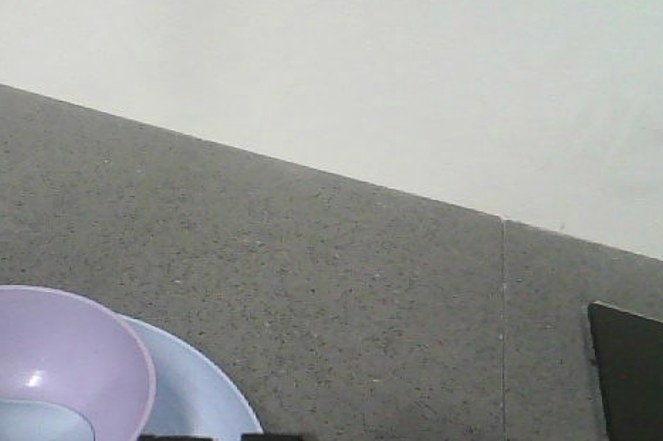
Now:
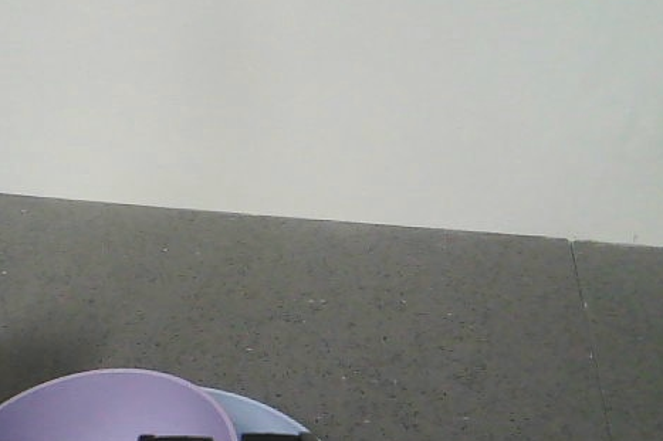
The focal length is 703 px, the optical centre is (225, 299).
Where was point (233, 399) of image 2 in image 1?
[155, 333]
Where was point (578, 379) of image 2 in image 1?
[485, 357]
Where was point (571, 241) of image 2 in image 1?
[503, 220]
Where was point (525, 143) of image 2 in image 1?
[481, 116]
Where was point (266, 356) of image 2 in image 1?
[194, 291]
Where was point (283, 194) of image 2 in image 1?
[235, 124]
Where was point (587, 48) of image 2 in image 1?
[559, 31]
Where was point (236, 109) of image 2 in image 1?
[201, 25]
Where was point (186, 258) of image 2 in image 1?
[127, 175]
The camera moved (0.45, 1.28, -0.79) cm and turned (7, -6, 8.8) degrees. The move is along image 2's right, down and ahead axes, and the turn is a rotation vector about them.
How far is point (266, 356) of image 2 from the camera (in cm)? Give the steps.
Same point in image 1: (194, 291)
Lens distortion: small
Without the rotation = (194, 291) rotated by (-7, 6, -8.8) degrees = (273, 376)
Parallax in y = 376 − 356 = 20 px
Pixels from centre = 376 − 299 = 77 px
Depth = (focal length × move down − pixels from centre × move ahead) ÷ parallax = (703 × 1.28 − 77 × (-0.79)) ÷ 20 = (899.84 − (-60.83)) ÷ 20 = 960.67 ÷ 20 = 48.0 cm
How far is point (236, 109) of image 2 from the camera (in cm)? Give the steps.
Same point in image 1: (201, 25)
Lens distortion: small
Without the rotation = (201, 25) rotated by (-7, 6, -8.8) degrees = (240, 121)
Parallax in y = 121 − 109 = 12 px
Pixels from centre = 121 − 299 = -178 px
Depth = (focal length × move down − pixels from centre × move ahead) ÷ parallax = (703 × 1.28 − (-178) × (-0.79)) ÷ 12 = (899.84 − 140.62) ÷ 12 = 759.22 ÷ 12 = 63.3 cm
